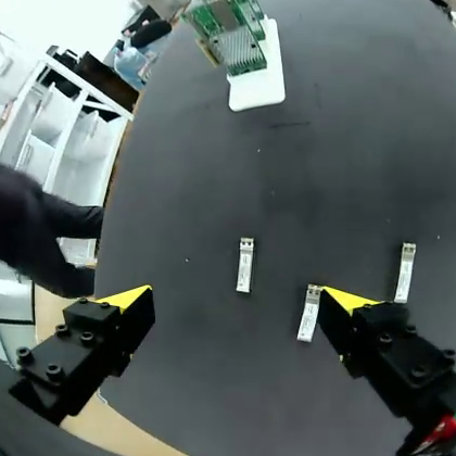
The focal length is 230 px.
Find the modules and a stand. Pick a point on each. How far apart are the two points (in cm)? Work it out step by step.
Modules: pixel (245, 265), depth ≈ 23.4 cm
Stand: pixel (257, 89), depth ≈ 29.3 cm
Difference in the image plane ≈ 22.9 cm
Depth difference = 29.3 − 23.4 = 5.9 cm
Total distance = √(difference in the image plane² + depth difference²) = √(22.9² + 5.9²) = 23.6 cm
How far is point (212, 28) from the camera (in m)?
0.201
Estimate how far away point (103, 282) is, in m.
0.324
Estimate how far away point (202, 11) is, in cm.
17.8
